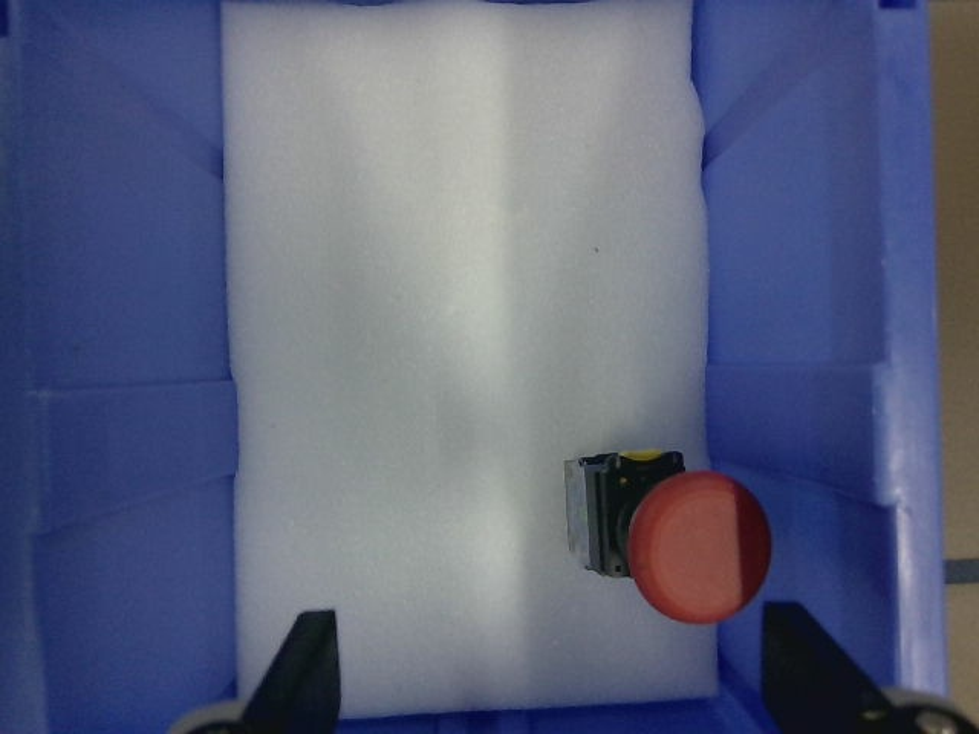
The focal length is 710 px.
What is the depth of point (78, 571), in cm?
16.5
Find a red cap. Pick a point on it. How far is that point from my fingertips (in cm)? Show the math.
Where the fingertips would meet: at (546, 628), depth ≈ 16.0 cm
Red cap: at (698, 534), depth ≈ 18.4 cm
Forward = object depth - fingertip depth = 18.4 - 16.0 = 2.4 cm
Right of the fingertips ≈ 4.1 cm
Down from the fingertips ≈ -1.5 cm
Straight-line distance = sqrt(forward^2 + right^2 + down^2) = sqrt(2.4^2 + 4.1^2 + (-1.5)^2) = 5.0 cm
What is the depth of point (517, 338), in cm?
26.3
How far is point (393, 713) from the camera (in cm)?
25.5
